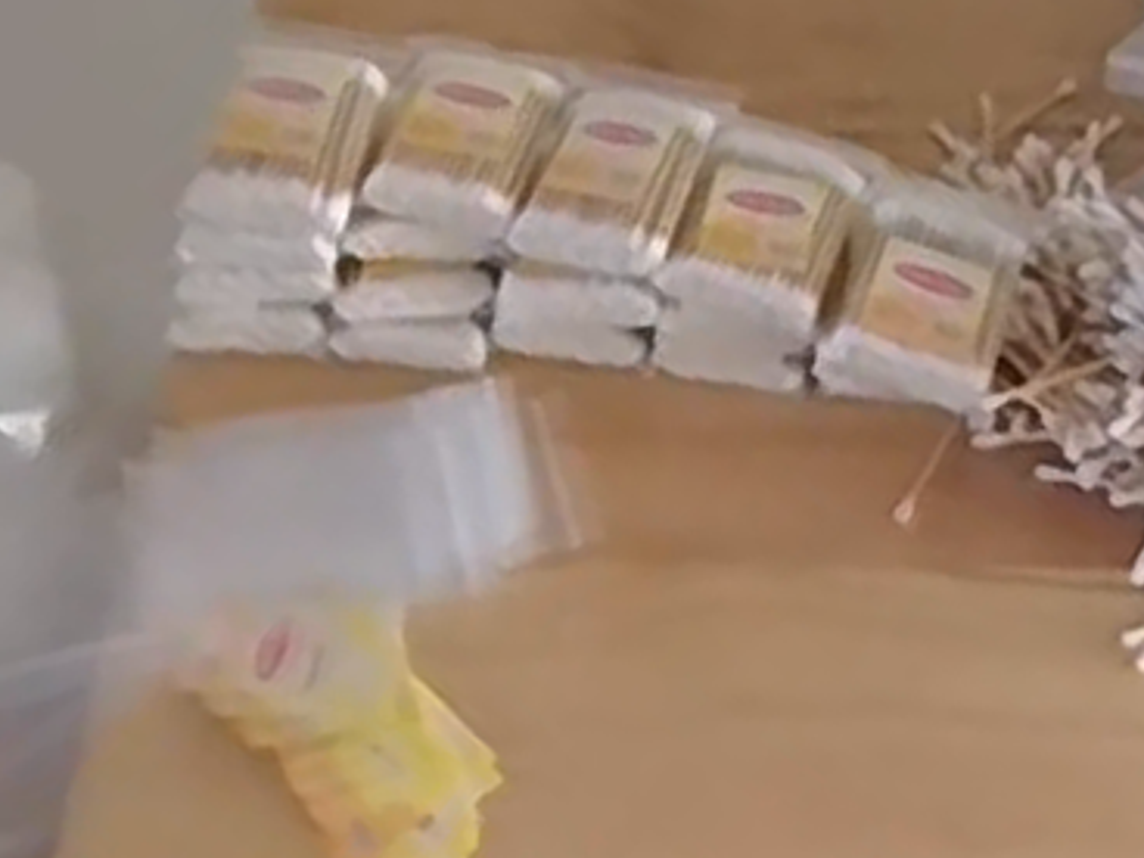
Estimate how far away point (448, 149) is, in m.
0.753
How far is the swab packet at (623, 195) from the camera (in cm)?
75.0
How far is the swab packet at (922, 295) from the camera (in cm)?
74.0
